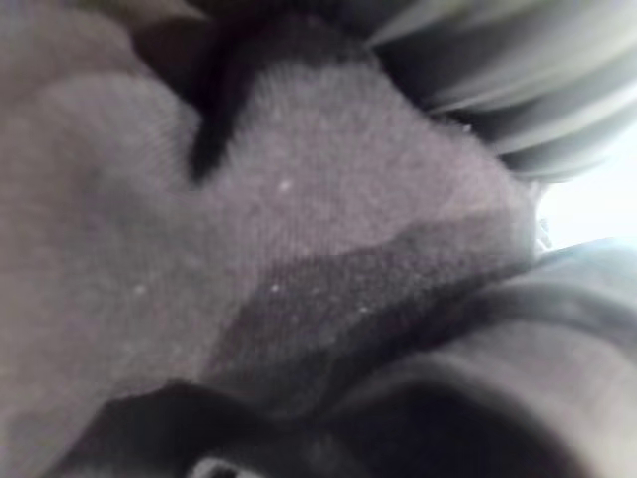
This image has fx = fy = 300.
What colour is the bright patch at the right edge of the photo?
The bright patch is white.
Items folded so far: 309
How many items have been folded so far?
309 items
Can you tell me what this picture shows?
It is a blurry close-up of greyish, fuzzy fabric with folds and dark shadows, with smooth, curved shapes at the upper right and lower right and bright light at the right edge.
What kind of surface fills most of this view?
Soft, fuzzy-looking fabric
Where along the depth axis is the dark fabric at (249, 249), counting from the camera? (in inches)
approx. 2.6 in
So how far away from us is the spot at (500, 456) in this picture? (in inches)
approx. 1.8 in
